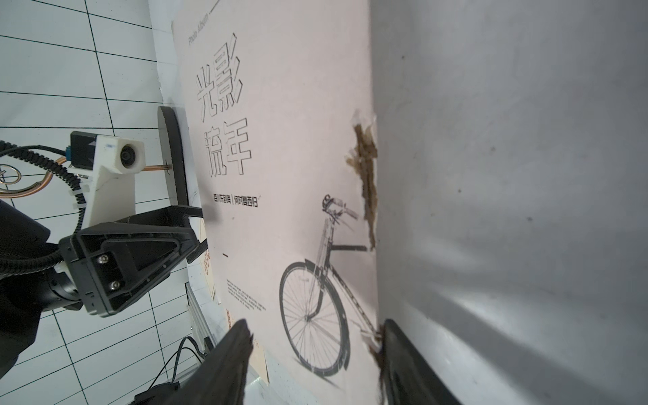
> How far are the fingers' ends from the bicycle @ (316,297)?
about 1.7 centimetres
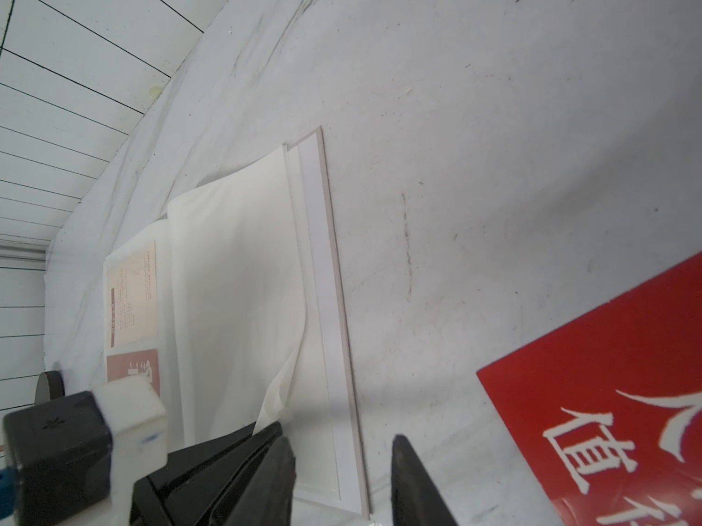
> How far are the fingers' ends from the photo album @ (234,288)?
about 20.7 centimetres
